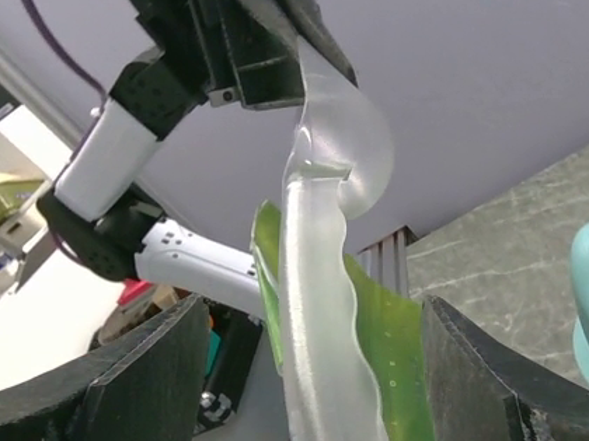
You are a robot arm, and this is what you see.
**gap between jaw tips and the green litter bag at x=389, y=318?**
22.0 centimeters

